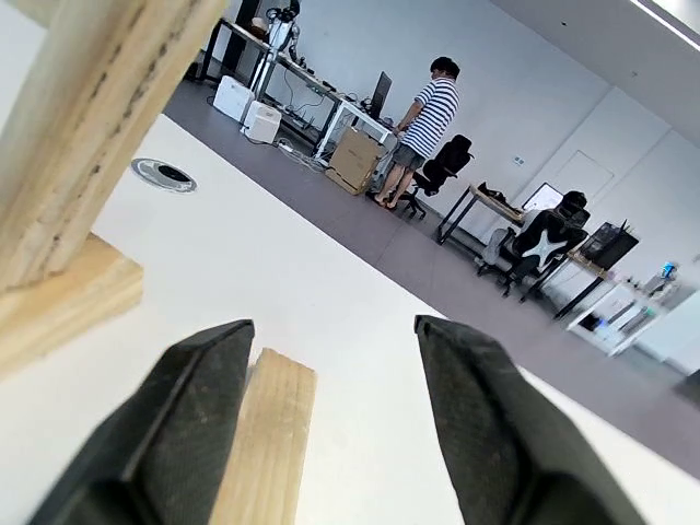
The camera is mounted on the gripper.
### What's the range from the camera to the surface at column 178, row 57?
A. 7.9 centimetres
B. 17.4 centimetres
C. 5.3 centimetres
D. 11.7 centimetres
D.

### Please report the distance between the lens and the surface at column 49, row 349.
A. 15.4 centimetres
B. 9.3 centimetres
A.

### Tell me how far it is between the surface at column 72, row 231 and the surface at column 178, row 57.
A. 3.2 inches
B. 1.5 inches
A.

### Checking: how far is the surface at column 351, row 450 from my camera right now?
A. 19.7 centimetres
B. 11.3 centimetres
A.

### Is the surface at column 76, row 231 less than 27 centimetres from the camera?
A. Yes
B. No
A.

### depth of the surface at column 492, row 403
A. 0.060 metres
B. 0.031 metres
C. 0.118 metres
A.

